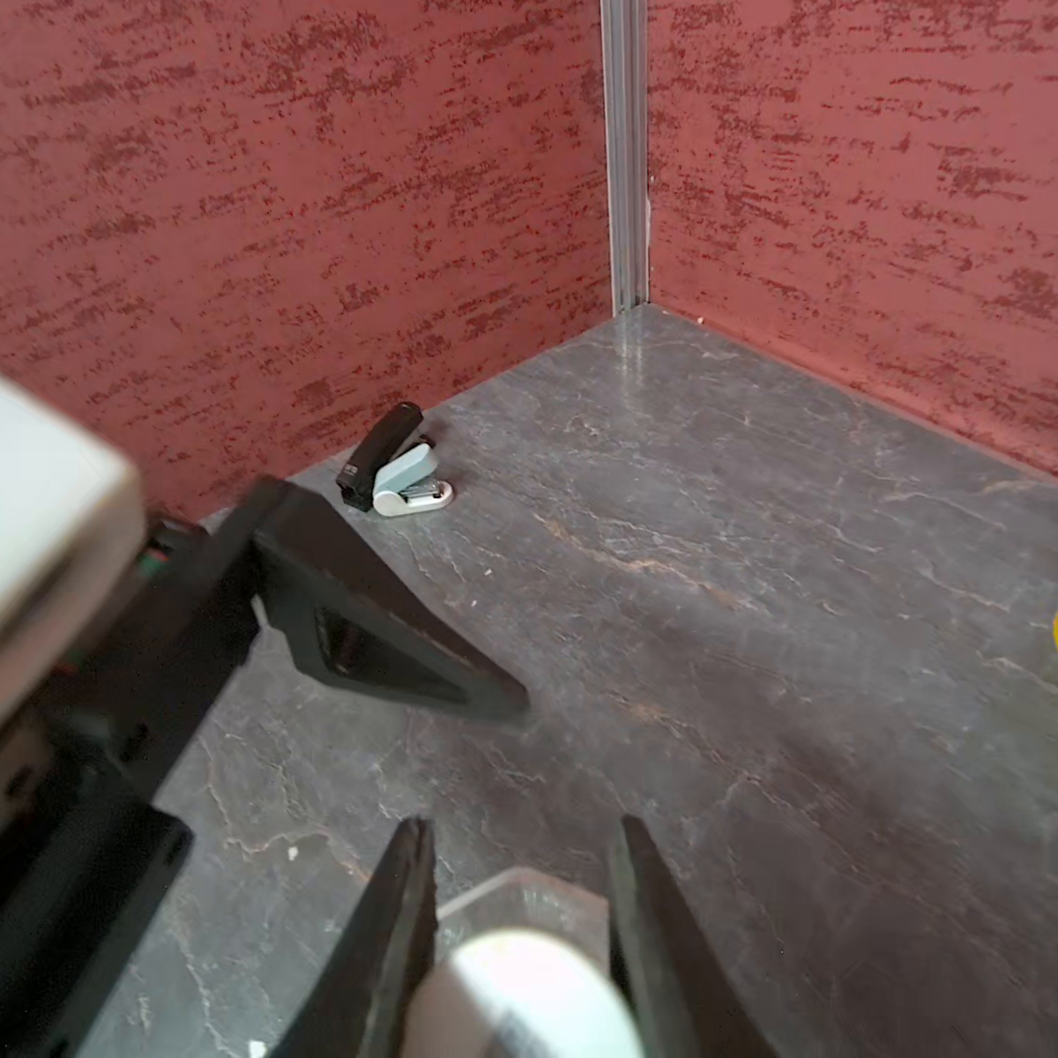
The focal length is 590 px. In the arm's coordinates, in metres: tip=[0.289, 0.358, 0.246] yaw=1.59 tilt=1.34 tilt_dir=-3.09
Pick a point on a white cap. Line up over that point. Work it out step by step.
White cap: pixel (527, 998)
Going straight down, the gripper lands: below the picture
Gap right in the picture: about 0.004 m
Gap up in the picture: about -0.021 m, ignoring height (the point only appears above the landing spot because of the viewpoint)
Picture right, in the arm's axes = (cos(yaw), sin(yaw)) = (cos(1.59), sin(1.59)) = (-0.019, 1.000)
Picture up, in the arm's axes = (-sin(yaw), cos(yaw)) = (-1.000, -0.019)
Move = gap right * picture right + gap up * picture up = 0.004 * (-0.019, 1.000) + (-0.021) * (-1.000, -0.019) = (0.021, 0.004) m
New position = tip + move = (0.289, 0.358) + (0.021, 0.004) = (0.310, 0.362) m
Length of the move = sqrt(0.021^2 + 0.004^2) = 0.021 m
Lined up already (within 0.02 m)? 0.021 >= 0.02, so no
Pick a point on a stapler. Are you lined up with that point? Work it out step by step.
Stapler: pixel (409, 476)
Going straight down, the gripper lands: below the picture
Gap right in the picture: about -0.123 m
Gap up in the picture: about 0.361 m
Picture right, in the arm's axes = (cos(yaw), sin(yaw)) = (cos(1.59), sin(1.59)) = (-0.019, 1.000)
Picture up, in the arm's axes = (-sin(yaw), cos(yaw)) = (-1.000, -0.019)
Move = gap right * picture right + gap up * picture up = -0.123 * (-0.019, 1.000) + 0.361 * (-1.000, -0.019) = (-0.359, -0.130) m
New position = tip + move = (0.289, 0.358) + (-0.359, -0.130) = (-0.070, 0.228) m
Length of the move = sqrt((-0.359)^2 + (-0.130)^2) = 0.382 m
Lined up (within 0.02 m)? 0.382 >= 0.02, so no
